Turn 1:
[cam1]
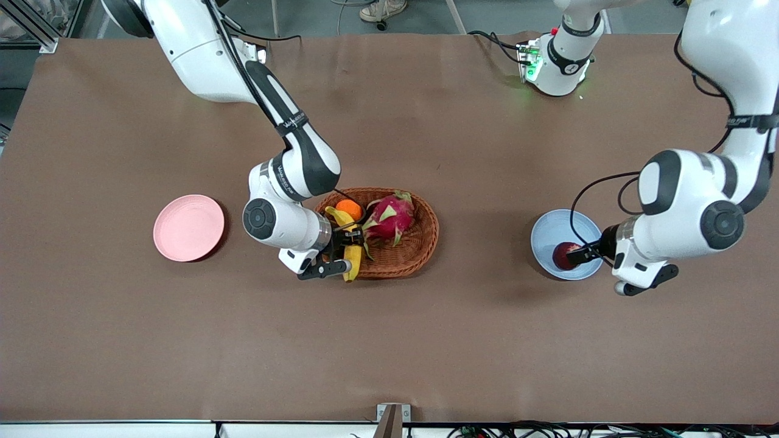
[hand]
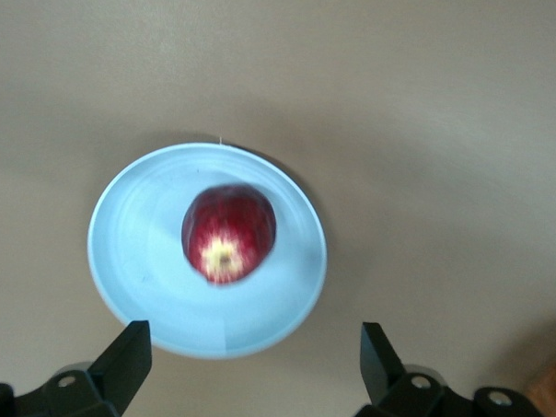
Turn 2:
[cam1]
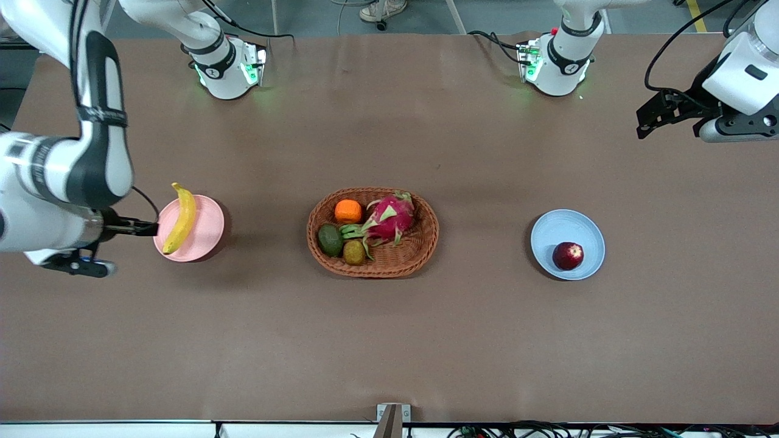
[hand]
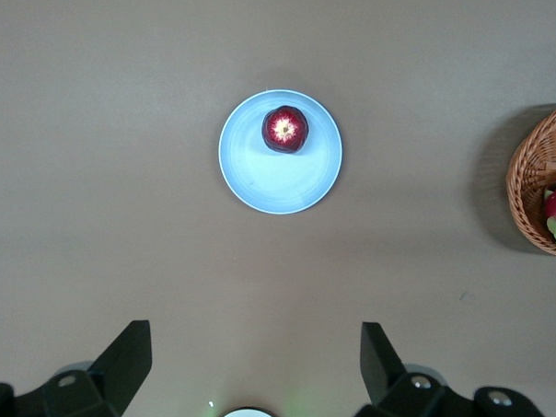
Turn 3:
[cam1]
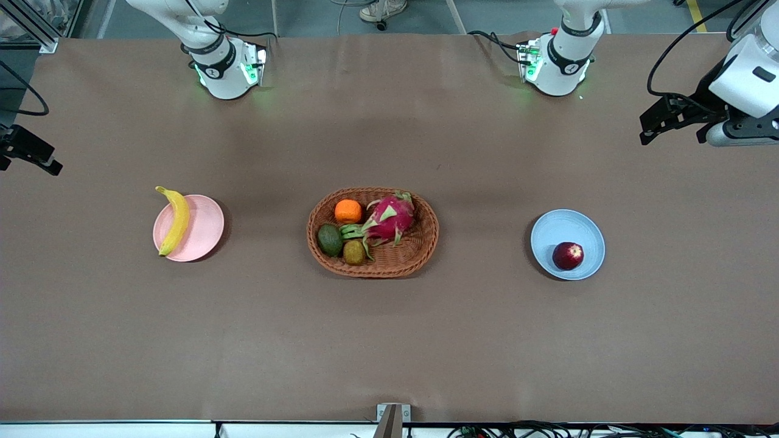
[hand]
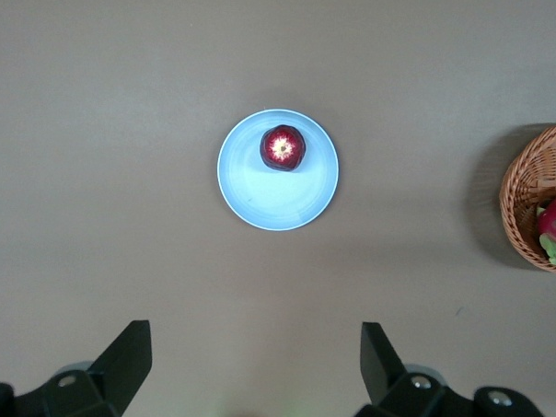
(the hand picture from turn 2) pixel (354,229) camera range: 62.1 cm
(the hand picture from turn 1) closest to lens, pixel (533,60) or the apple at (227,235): The apple at (227,235)
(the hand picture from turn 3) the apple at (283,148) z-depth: 52.2 cm
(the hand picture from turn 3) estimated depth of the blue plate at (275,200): 61.5 cm
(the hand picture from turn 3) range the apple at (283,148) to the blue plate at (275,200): 11.9 cm
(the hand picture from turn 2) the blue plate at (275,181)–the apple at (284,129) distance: 11.8 cm
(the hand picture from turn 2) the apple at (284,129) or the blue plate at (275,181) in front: The apple
